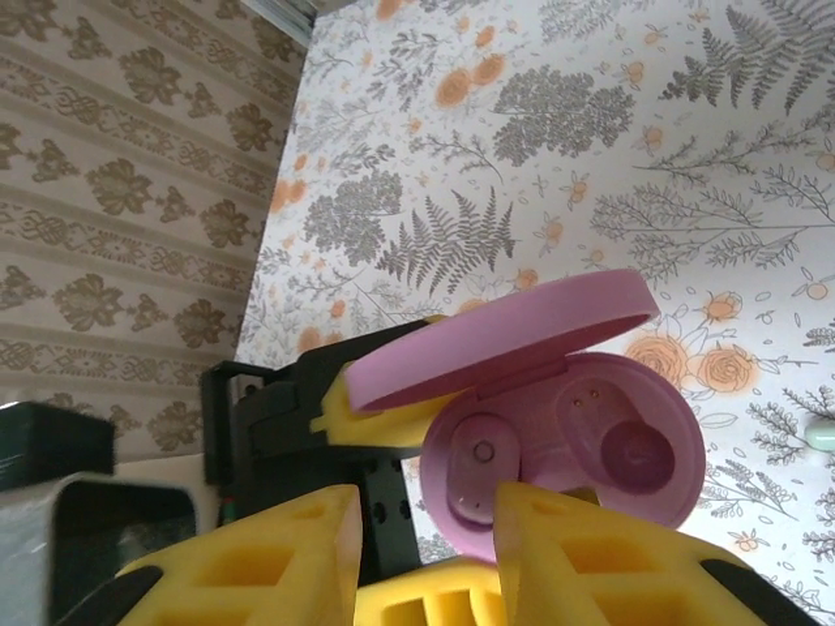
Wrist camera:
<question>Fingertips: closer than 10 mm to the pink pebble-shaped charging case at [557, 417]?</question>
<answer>Nope</answer>
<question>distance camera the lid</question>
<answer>Approximately 77 mm</answer>
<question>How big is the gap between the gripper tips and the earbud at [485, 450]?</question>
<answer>Approximately 20 mm</answer>
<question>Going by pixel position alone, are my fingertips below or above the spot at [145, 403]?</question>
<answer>Below</answer>
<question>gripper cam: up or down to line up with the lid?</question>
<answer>Up</answer>
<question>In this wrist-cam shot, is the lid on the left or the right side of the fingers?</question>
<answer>Right</answer>
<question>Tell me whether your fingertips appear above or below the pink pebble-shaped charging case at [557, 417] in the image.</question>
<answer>Below</answer>
